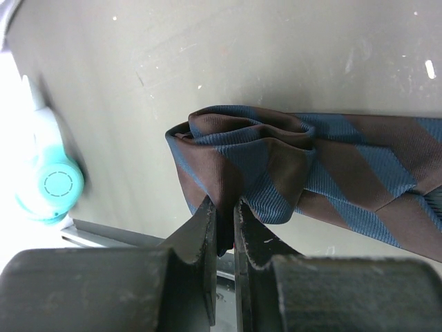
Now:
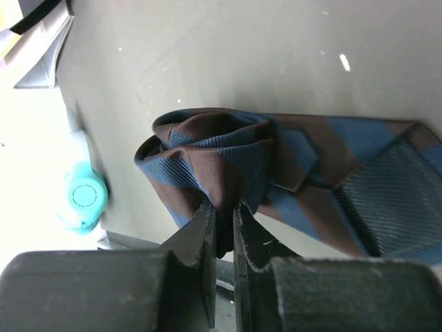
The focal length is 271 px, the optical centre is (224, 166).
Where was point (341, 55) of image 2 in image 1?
[427, 61]
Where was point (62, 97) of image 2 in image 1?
[16, 65]
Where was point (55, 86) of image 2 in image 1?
[4, 50]
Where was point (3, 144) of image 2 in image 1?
out of view
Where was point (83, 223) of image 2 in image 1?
[56, 214]
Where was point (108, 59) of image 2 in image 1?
[95, 29]
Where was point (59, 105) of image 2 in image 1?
[10, 74]
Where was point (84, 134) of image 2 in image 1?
[52, 113]
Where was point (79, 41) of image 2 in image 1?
[47, 0]
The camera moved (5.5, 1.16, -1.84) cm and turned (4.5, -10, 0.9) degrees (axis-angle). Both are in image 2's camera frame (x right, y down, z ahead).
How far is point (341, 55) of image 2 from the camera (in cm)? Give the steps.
Match in image 1: (427, 61)
Lens distortion: small
Without the rotation = (427, 61) rotated by (-4.5, 10, -0.9) degrees = (503, 66)
Shift in x = 503 − 341 = 162 px
Pixels from centre = 503 − 224 = 279 px
Depth = (focal length × move right − pixels from centre × move ahead) ÷ shift = (271 × 5.5 − 279 × (-1.84)) ÷ 162 = (1490.5 − (-513.36)) ÷ 162 = 2003.86 ÷ 162 = 12.4 cm
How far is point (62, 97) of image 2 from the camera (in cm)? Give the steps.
Match in image 1: (16, 65)
Lens distortion: small
Without the rotation = (16, 65) rotated by (-4.5, 10, -0.9) degrees = (85, 100)
Shift in x = 85 − 62 = 23 px
Pixels from centre = 85 − 224 = -139 px
Depth = (focal length × move right − pixels from centre × move ahead) ÷ shift = (271 × 5.5 − (-139) × (-1.84)) ÷ 23 = (1490.5 − 255.76) ÷ 23 = 1234.74 ÷ 23 = 53.7 cm
